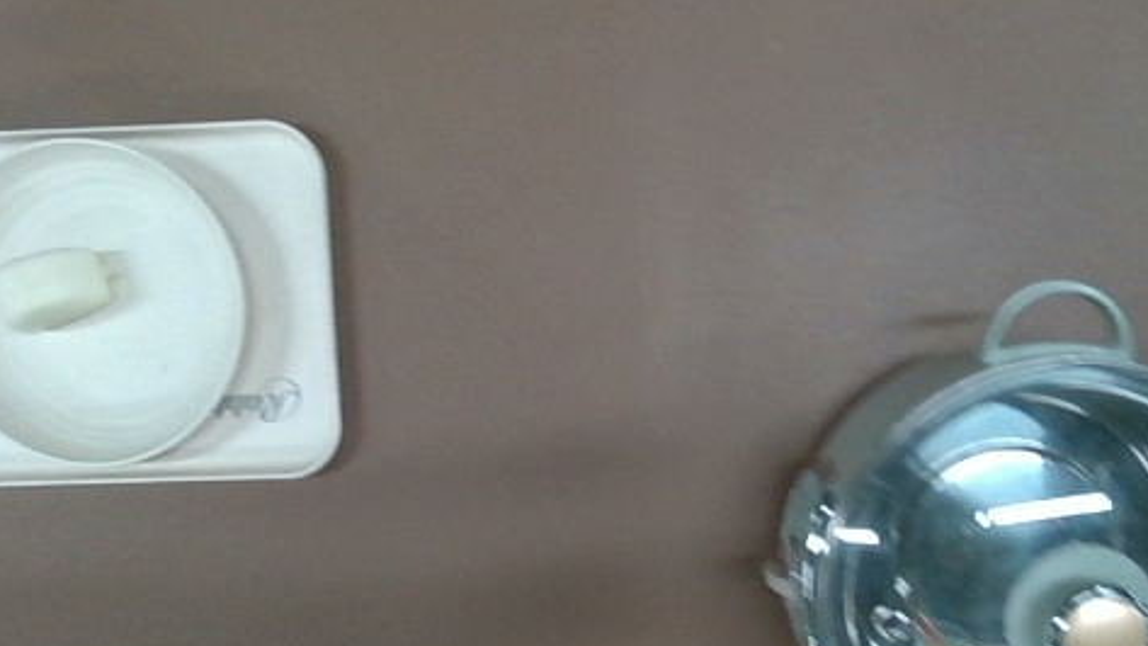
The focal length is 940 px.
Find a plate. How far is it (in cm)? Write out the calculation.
Location: (112, 387)
Opposite edges: (86, 139), (86, 462)
Apparent span = 462 - 139 = 323 px
Actual span ≈ 20.2 cm
Depth = focal length * actual span / apparent span = 940 * 20.2 / 323 = 58.8 cm
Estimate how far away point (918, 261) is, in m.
0.577
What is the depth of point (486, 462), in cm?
60.1
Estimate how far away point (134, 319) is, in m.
0.592
